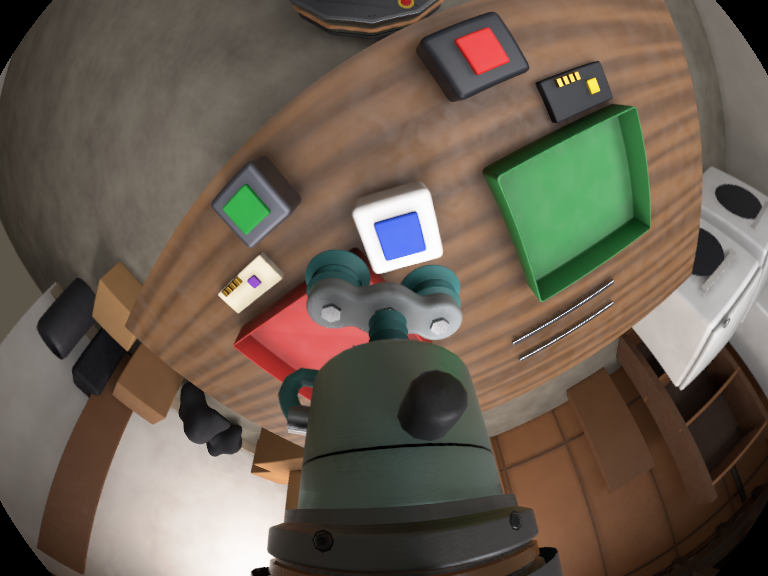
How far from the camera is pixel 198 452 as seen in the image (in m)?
1.954

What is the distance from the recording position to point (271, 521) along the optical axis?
6.840 ft

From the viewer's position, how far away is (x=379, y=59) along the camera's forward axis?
0.218m

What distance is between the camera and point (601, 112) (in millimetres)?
218

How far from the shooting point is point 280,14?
57.8cm

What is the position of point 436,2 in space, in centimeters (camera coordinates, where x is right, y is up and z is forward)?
(16.4, 89.0, 46.5)

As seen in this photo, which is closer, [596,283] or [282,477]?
[596,283]

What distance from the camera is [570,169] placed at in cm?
28.7

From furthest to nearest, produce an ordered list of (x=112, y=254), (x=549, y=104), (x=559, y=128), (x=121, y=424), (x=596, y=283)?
1. (x=121, y=424)
2. (x=112, y=254)
3. (x=596, y=283)
4. (x=559, y=128)
5. (x=549, y=104)

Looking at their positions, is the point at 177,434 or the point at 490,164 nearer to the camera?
the point at 490,164

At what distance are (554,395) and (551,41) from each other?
9.706ft

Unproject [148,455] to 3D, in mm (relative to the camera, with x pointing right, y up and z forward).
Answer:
(-2259, -1607, 1440)

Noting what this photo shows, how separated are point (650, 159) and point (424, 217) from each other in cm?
46.1

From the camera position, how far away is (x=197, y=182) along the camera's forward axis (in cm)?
95.9

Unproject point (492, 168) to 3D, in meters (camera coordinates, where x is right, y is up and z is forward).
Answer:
(0.130, 0.143, 0.277)

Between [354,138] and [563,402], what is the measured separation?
333.7cm

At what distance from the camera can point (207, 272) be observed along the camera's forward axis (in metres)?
0.364

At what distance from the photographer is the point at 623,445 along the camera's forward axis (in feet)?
4.554

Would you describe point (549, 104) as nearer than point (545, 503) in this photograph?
Yes

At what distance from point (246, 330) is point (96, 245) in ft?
6.347

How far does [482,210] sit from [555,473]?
10.096 ft

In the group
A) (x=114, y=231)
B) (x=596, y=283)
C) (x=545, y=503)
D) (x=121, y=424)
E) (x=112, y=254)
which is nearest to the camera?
(x=596, y=283)

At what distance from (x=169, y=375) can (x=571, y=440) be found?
3.914 m
